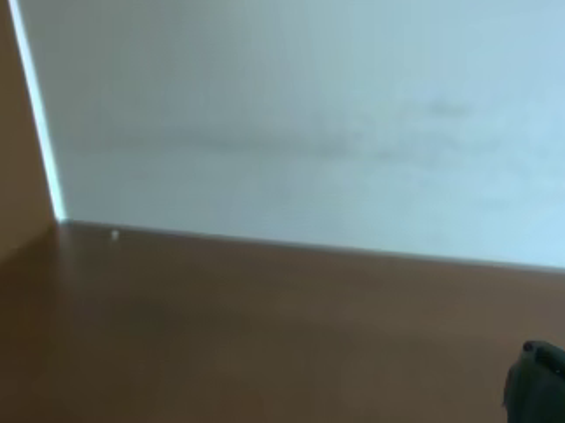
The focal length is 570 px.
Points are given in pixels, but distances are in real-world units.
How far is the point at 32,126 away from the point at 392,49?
1.548 ft

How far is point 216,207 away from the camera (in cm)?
71.4

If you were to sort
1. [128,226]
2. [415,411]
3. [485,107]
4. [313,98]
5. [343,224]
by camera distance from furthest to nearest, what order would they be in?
[128,226]
[343,224]
[313,98]
[485,107]
[415,411]

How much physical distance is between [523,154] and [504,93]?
66mm

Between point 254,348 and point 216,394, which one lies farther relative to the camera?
point 254,348

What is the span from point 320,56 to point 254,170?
0.157 meters

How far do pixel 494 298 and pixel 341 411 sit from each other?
0.220 meters

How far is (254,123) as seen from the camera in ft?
2.146

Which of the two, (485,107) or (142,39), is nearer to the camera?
(485,107)

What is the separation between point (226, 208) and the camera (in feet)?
2.331

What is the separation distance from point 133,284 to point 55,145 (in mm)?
252

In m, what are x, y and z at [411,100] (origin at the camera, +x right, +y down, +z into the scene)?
(0.134, -0.116, 0.595)

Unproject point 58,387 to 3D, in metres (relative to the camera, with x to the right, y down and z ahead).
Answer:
(-0.188, 0.147, 0.474)

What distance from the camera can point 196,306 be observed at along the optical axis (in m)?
0.581

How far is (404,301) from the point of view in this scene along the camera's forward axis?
57.8cm

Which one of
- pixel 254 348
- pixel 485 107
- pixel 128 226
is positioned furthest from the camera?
pixel 128 226

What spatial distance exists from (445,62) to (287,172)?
0.211 metres

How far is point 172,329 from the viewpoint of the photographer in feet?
1.793

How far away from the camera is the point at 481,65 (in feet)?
1.845

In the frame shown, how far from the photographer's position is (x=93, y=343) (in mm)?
530

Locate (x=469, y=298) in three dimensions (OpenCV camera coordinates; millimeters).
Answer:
(182, 84, 577)

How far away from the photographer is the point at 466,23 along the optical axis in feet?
1.810

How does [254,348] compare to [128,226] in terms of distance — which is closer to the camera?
[254,348]
